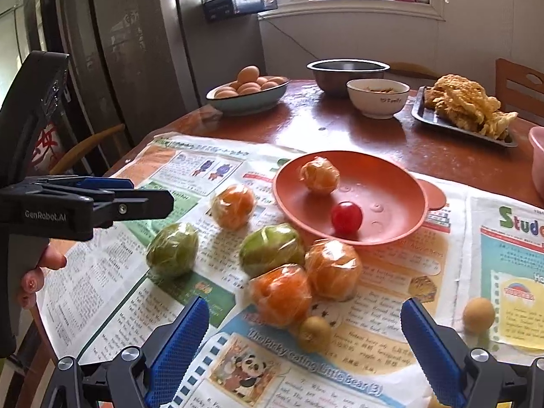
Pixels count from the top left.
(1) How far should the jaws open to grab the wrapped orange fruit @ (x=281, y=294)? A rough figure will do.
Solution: 38 millimeters
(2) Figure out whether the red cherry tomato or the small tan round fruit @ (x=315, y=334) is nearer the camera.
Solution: the small tan round fruit
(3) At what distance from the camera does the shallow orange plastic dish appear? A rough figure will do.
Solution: 260 millimeters
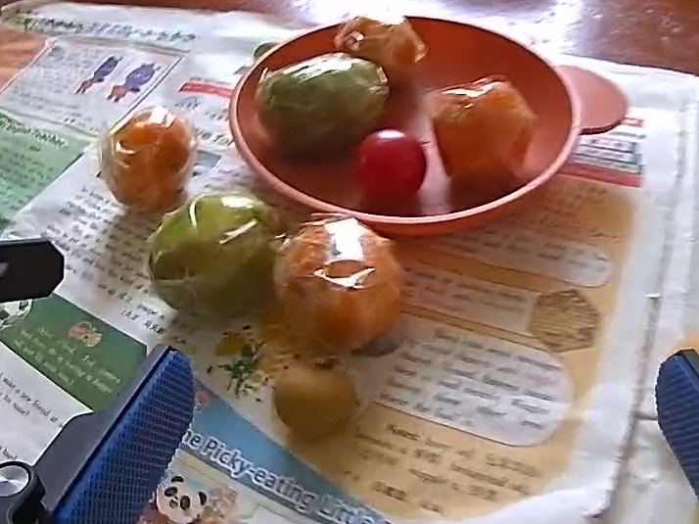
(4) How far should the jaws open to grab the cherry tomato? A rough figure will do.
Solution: 27 millimeters
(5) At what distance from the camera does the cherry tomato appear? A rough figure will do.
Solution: 225 millimeters
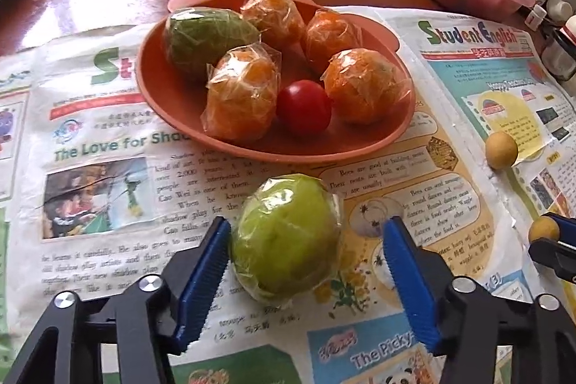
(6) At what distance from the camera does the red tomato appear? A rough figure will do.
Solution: 151 millimeters
